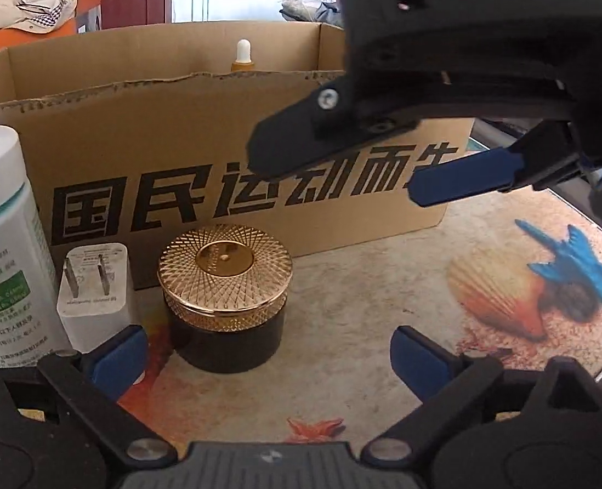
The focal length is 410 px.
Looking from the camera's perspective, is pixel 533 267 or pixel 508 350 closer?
pixel 508 350

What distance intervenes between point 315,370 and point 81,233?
128 millimetres

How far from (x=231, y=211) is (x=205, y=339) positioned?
0.232 feet

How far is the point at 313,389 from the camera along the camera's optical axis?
17.6 cm

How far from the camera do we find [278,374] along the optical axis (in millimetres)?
181

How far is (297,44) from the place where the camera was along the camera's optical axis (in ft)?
1.248

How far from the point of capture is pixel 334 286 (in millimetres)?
233

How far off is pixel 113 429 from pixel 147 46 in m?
0.347

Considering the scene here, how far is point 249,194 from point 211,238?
34 mm

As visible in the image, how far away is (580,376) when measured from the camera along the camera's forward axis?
0.077 meters

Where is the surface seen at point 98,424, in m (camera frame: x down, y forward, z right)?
(0.034, 0.064, -0.037)

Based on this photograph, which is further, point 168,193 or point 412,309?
point 412,309

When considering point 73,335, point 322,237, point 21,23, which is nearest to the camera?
point 73,335

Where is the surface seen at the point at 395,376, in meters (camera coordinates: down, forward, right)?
(0.063, 0.186, 0.046)

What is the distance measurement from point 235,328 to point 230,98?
0.317 ft

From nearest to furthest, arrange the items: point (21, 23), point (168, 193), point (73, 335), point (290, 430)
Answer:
point (73, 335) → point (290, 430) → point (168, 193) → point (21, 23)

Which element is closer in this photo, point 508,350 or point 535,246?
point 508,350

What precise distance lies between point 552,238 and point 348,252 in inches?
7.68

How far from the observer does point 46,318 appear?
138 mm

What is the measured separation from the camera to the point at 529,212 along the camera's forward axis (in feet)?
1.113

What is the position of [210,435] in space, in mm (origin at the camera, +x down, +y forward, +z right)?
(78, 151, -36)

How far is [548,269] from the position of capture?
270mm

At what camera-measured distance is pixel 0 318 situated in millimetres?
118
